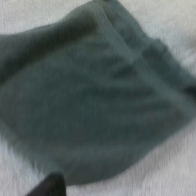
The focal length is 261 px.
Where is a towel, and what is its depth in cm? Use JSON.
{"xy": [82, 97], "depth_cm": 36.0}
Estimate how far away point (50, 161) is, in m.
0.315
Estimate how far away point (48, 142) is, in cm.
32.4
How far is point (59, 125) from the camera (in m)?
0.336
